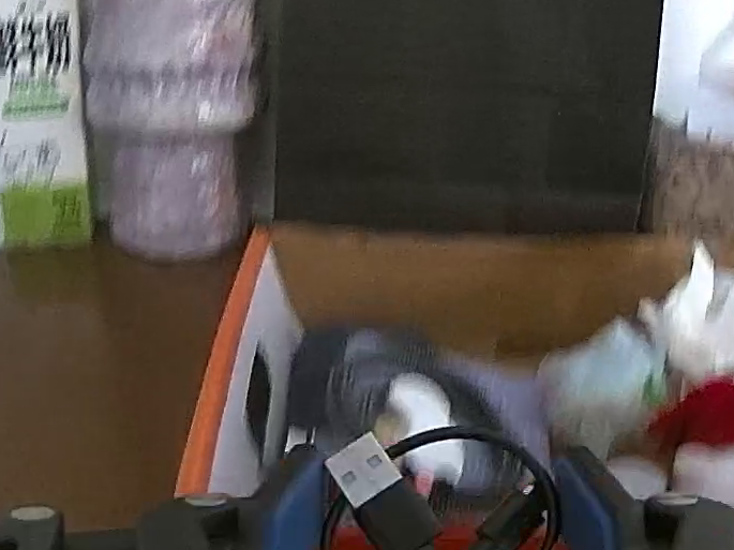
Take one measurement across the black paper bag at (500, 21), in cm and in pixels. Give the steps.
Actual size ≈ 25.0 cm
Edges: (281, 1), (659, 36)
Apparent size = sqrt((659 - 281)^2 + (36 - 1)^2) = 380 px
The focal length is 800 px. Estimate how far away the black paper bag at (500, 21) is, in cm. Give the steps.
Depth = focal length * actual size / apparent size = 800 * 25.0 / 380 = 52.6 cm
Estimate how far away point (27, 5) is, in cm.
49.3
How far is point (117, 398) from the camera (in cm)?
39.3
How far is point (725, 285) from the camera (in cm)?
40.2
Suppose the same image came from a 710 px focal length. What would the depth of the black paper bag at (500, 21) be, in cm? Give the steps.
Depth = focal length * actual size / apparent size = 710 * 25.0 / 380 = 46.7 cm
